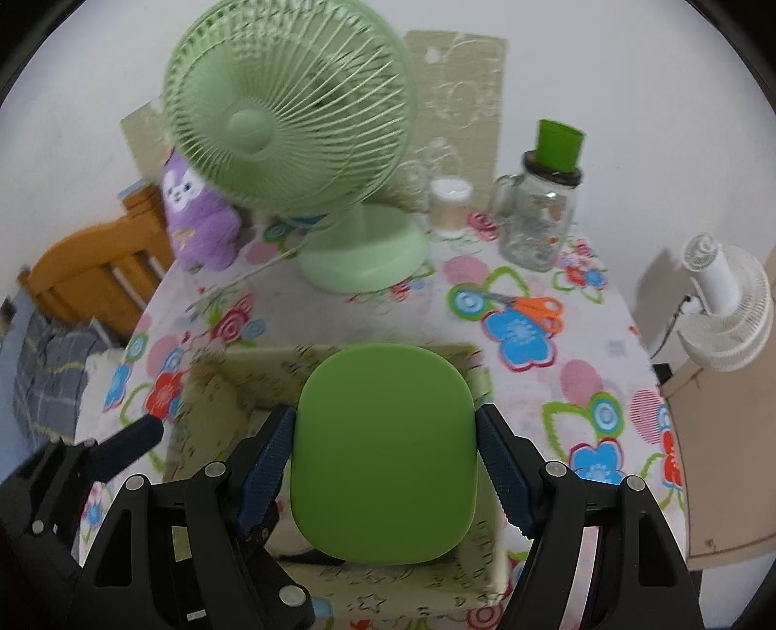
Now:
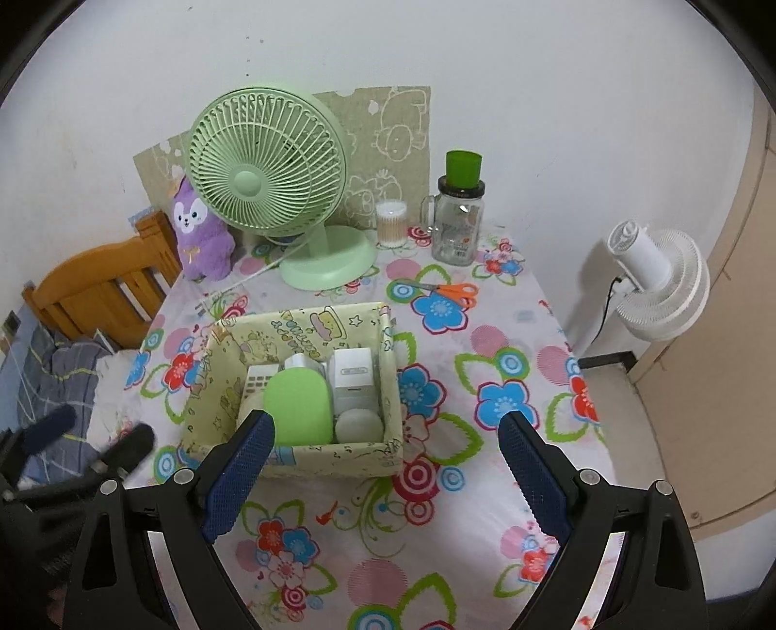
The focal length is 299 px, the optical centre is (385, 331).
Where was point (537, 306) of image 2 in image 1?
[627, 333]
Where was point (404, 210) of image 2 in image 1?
[468, 191]
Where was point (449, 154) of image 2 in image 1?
[541, 123]
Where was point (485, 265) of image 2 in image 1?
[565, 272]
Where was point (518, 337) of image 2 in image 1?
[611, 378]
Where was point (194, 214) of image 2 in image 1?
[187, 186]
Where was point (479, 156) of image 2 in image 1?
[578, 133]
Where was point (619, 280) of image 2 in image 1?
[688, 299]
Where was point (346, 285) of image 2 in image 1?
[390, 288]
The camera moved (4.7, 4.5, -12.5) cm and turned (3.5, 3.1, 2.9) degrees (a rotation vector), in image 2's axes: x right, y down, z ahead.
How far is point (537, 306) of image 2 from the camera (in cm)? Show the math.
Same point in image 1: (627, 333)
Lens distortion: too large to triangulate
Depth ≈ 42.1 cm
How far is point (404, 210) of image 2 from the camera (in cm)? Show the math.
Same point in image 1: (468, 191)
Lens distortion: too large to triangulate
Depth ≈ 48.1 cm
